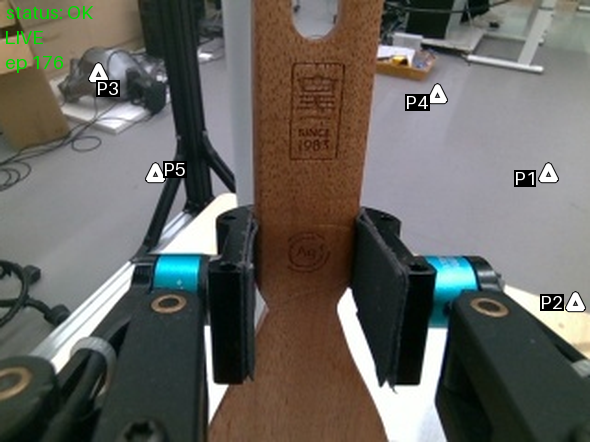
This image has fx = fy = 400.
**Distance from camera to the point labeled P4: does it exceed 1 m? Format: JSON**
{"estimate": true}

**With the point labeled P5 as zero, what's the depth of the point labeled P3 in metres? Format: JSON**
{"estimate_m": 0.30}

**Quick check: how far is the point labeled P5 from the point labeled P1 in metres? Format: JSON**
{"estimate_m": 1.79}

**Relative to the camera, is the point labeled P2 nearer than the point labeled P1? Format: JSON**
{"estimate": true}

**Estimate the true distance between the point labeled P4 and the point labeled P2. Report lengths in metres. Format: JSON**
{"estimate_m": 1.56}

